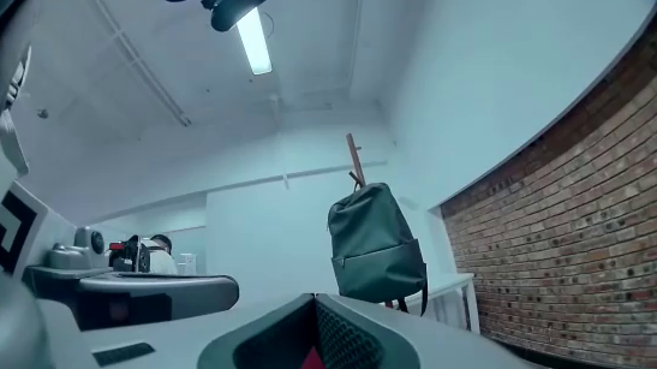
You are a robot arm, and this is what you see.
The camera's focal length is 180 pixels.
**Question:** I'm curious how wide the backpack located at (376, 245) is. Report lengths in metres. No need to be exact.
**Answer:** My estimate is 0.29 m.

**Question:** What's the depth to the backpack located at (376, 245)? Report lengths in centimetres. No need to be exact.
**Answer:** 58 cm.

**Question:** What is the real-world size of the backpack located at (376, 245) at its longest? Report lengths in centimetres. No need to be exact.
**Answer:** Around 42 cm, longest side.

